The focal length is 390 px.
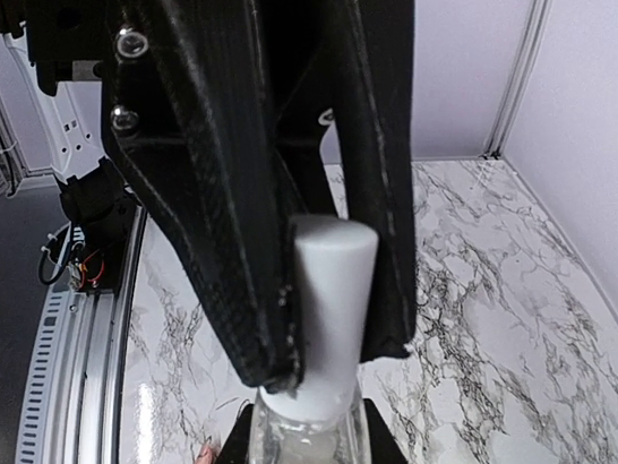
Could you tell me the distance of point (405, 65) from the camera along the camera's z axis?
0.203 ft

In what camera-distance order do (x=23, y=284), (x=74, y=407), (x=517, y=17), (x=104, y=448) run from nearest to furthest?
1. (x=104, y=448)
2. (x=74, y=407)
3. (x=23, y=284)
4. (x=517, y=17)

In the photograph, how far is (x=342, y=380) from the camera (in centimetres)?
6.3

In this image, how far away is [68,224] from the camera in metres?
0.559

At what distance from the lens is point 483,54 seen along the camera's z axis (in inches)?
25.60

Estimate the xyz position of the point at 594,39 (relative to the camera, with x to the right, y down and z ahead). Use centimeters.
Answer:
(48.6, -32.1, 48.1)

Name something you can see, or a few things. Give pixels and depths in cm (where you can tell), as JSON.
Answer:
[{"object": "white cap", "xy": [333, 293], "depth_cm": 5.6}, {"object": "small clear glass polish bottle", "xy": [307, 457]}]

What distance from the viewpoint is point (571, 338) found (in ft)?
1.500

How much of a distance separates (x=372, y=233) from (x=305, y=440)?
4.3cm

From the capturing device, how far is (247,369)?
56mm

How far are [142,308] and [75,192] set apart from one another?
169 mm

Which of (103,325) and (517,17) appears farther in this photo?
(517,17)

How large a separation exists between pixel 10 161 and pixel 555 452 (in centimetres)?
98.4

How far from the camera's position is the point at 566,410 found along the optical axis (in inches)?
15.05

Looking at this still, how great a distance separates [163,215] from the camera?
7.2 centimetres

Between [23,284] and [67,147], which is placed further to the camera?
[23,284]

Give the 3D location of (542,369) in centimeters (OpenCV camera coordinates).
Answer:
(30.4, 18.0, 42.6)

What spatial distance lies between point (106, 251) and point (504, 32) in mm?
794
